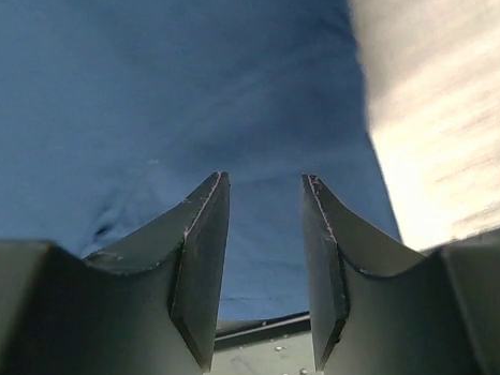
Looking down the gripper's axis, the fingertips are behind the navy cloth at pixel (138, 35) by three inches.
The navy cloth is positioned to the gripper's left.
